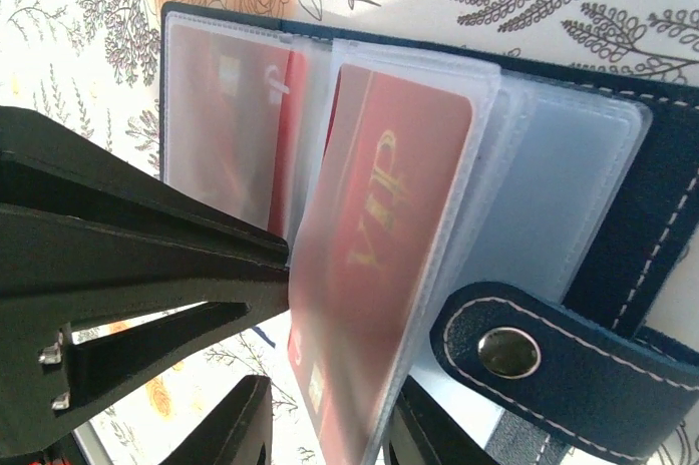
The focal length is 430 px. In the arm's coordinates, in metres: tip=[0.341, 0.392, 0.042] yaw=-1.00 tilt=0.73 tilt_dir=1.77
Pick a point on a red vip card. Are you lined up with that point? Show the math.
Red vip card: pixel (364, 244)
Going straight down, the gripper lands at: (343, 389)
Error right in the picture ≈ 0.004 m
Error up in the picture ≈ 0.033 m
Picture right, in the arm's axes = (cos(yaw), sin(yaw)) = (cos(-1.00), sin(-1.00)) = (0.540, -0.841)
Picture up, in the arm's axes = (-sin(yaw), cos(yaw)) = (0.841, 0.540)
Move = error right * picture right + error up * picture up = 0.004 * (0.540, -0.841) + 0.033 * (0.841, 0.540) = (0.030, 0.014) m
Goal = tip + move = (0.341, 0.392) + (0.030, 0.014) = (0.371, 0.406) m
Distance to move = sqrt(0.030^2 + 0.014^2) = 0.033 m
Lined up (within 0.02 m)? 0.033 >= 0.02, so no
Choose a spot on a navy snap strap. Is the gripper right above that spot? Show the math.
Navy snap strap: pixel (610, 392)
Going straight down, the gripper lands at: (343, 389)
Error right in the picture ≈ 0.049 m
Error up in the picture ≈ 0.014 m
Picture right, in the arm's axes = (cos(yaw), sin(yaw)) = (cos(-1.00), sin(-1.00)) = (0.540, -0.841)
Picture up, in the arm's axes = (-sin(yaw), cos(yaw)) = (0.841, 0.540)
Move = error right * picture right + error up * picture up = 0.049 * (0.540, -0.841) + 0.014 * (0.841, 0.540) = (0.038, -0.034) m
Goal = tip + move = (0.341, 0.392) + (0.038, -0.034) = (0.379, 0.358) m
Distance to move = sqrt(0.038^2 + (-0.034)^2) = 0.051 m
Lined up (within 0.02 m)? 0.051 >= 0.02, so no
